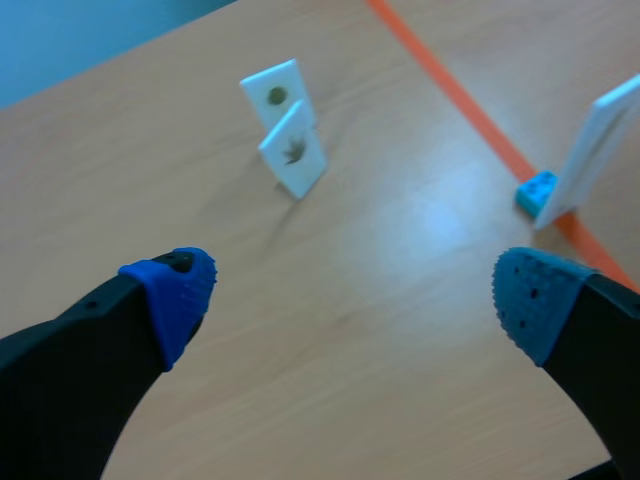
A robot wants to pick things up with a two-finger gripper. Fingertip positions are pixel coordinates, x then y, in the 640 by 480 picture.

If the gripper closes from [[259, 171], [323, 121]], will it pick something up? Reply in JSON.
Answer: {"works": true}

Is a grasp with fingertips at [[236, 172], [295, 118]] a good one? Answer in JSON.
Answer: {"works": false, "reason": "slips"}

